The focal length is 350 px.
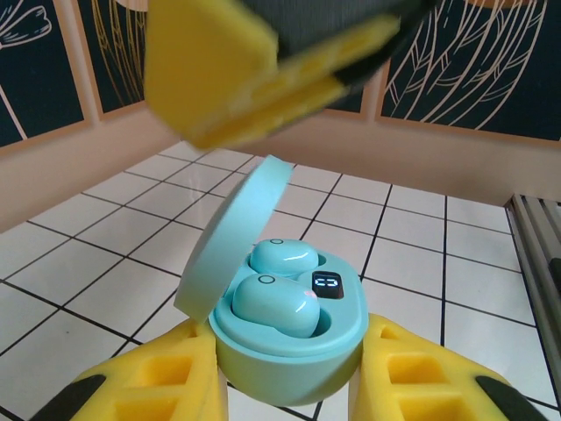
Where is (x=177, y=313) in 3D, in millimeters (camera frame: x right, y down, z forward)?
(-114, 113, 388)

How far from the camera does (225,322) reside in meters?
0.077

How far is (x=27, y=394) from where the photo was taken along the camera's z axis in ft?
0.997

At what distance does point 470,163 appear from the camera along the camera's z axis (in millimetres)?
670

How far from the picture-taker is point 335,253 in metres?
0.489

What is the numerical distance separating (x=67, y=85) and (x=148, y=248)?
0.315 m

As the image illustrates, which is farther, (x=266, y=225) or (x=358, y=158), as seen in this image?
(x=358, y=158)

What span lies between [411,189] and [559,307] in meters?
0.308

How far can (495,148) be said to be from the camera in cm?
64.1

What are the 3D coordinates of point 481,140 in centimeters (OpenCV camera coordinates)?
(38.0, -13.4, 64.4)

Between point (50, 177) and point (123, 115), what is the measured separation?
0.189 m

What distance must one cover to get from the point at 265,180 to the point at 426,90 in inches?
26.38

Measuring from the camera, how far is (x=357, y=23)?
0.072 metres

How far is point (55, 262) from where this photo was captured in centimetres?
45.2

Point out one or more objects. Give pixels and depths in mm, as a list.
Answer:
- charging case (289, 346): 70 mm
- lid (237, 237): 69 mm

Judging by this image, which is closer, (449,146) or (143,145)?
(449,146)

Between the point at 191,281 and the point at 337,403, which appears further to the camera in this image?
the point at 337,403

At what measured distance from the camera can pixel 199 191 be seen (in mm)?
628
